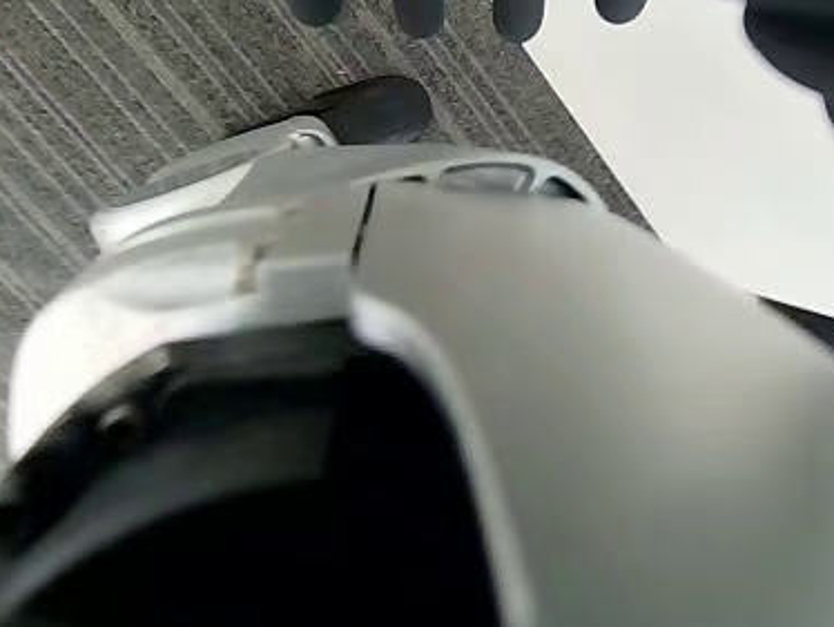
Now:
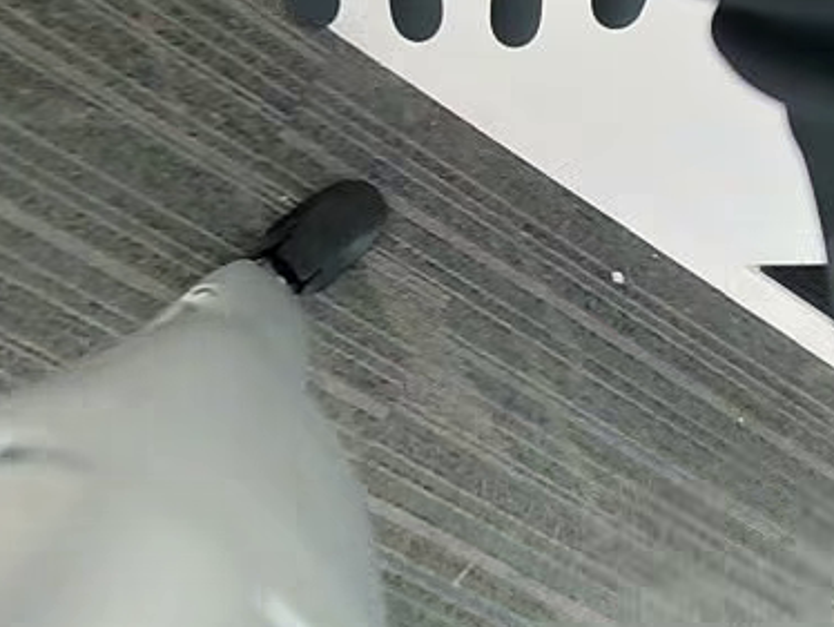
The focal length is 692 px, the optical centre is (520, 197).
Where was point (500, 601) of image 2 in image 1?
hidden
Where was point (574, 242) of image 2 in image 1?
hidden
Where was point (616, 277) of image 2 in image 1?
hidden
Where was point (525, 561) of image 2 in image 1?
hidden
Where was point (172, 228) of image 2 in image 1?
[228, 59]
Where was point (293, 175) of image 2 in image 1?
[354, 51]
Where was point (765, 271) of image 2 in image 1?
[763, 308]
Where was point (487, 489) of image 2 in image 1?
hidden
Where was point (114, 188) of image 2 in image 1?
[188, 3]
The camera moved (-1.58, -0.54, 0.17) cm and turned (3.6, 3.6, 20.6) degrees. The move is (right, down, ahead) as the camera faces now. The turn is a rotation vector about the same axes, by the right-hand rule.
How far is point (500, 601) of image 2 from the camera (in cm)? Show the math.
Match in image 1: hidden, so can't triangulate
Depth by eye: about 61.4 cm
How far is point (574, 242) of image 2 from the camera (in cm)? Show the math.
Match in image 1: hidden, so can't triangulate
Depth by eye: about 65.8 cm
